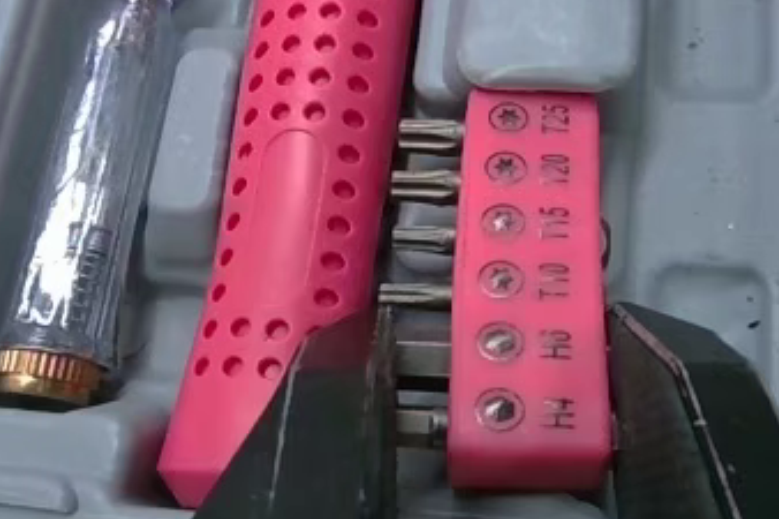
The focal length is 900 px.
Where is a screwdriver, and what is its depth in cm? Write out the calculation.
Location: (61, 337)
Edge pixels: (67, 93), (160, 119)
Size in pixels = √((160 − 67)² + (119 − 93)²) = 97 px
True size ≈ 1.3 cm
Depth = focal length × true size / size in pixels = 900 × 1.3 / 97 = 12.1 cm
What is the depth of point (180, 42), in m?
0.128
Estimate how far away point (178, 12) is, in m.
0.128
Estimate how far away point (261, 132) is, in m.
0.110
